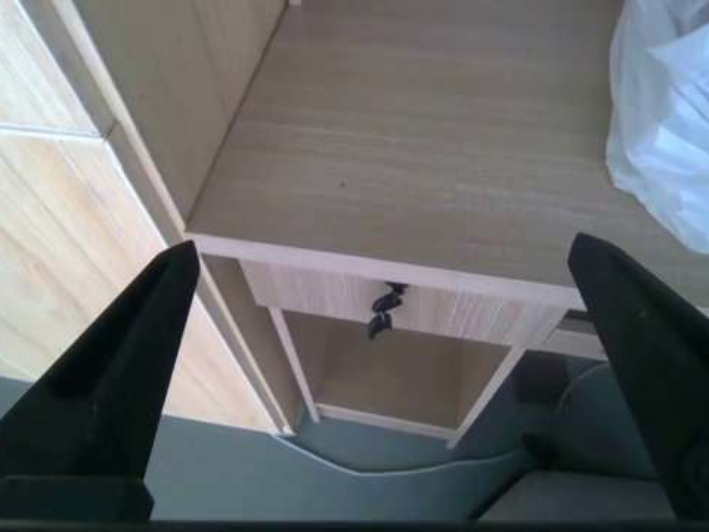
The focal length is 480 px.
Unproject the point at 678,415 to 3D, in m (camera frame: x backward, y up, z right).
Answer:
(-0.091, -0.028, 0.060)

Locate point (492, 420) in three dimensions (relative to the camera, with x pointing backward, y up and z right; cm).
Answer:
(-101.0, -32.1, 28.6)

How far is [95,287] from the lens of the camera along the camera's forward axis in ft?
1.537

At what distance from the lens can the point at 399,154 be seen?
0.426 meters

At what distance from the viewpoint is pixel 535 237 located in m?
0.383

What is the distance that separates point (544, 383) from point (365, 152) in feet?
2.683

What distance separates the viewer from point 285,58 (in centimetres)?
48.5

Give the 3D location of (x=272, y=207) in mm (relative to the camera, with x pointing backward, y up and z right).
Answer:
(-397, 48, -67)

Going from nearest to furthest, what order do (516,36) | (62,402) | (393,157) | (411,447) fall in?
(62,402) → (393,157) → (516,36) → (411,447)

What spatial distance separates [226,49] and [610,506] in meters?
1.011

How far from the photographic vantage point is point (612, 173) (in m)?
0.407

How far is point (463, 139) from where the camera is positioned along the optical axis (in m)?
0.436

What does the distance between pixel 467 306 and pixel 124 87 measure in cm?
32.0

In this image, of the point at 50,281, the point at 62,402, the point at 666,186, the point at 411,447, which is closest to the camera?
the point at 62,402

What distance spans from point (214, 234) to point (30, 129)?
0.143 metres

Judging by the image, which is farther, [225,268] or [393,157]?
[225,268]

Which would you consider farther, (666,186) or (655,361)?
(666,186)

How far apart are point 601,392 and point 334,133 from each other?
89.4cm

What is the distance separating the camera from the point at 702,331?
0.304ft

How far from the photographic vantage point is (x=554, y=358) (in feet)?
3.560

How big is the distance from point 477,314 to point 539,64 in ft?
0.861

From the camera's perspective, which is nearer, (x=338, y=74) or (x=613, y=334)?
(x=613, y=334)

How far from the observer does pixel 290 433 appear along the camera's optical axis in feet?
3.180
